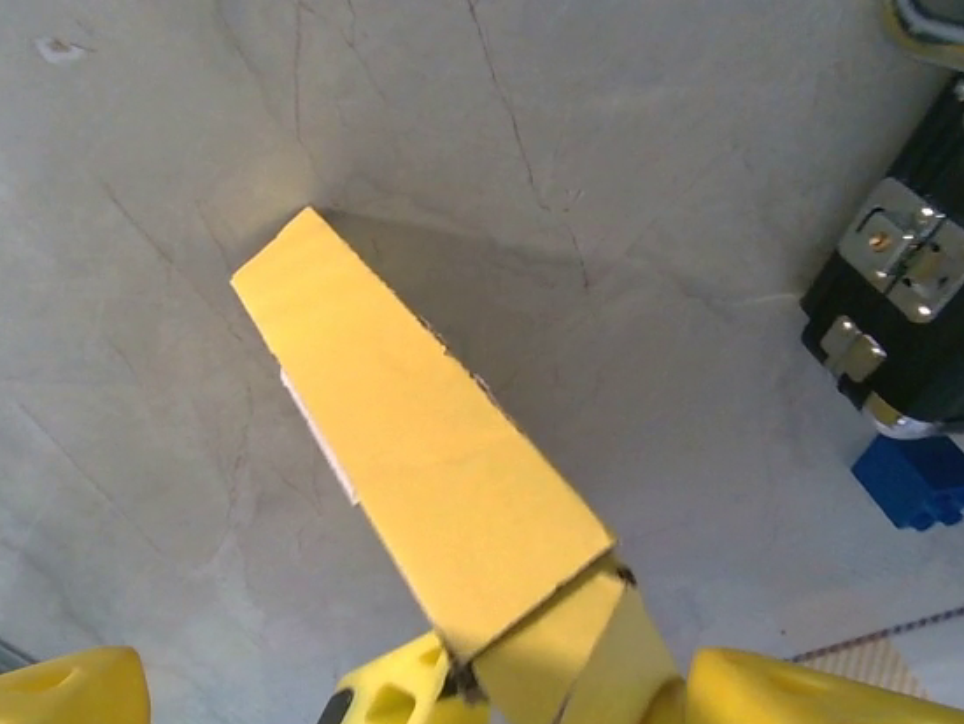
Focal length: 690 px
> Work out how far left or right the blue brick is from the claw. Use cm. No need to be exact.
right: 24 cm
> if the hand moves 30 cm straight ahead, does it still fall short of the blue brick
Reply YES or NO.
NO
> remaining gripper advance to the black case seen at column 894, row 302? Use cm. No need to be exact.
13 cm
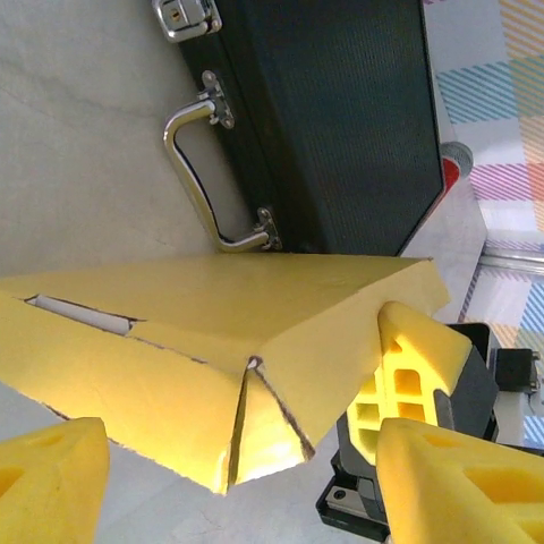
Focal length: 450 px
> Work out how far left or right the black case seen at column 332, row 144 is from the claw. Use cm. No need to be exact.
right: 6 cm
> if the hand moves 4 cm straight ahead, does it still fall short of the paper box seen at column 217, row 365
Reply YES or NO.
NO
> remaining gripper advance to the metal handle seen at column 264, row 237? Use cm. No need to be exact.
22 cm
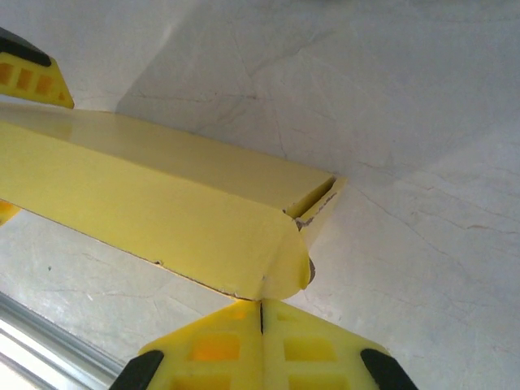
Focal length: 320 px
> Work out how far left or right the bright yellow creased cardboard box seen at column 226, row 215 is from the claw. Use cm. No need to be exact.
left: 1 cm
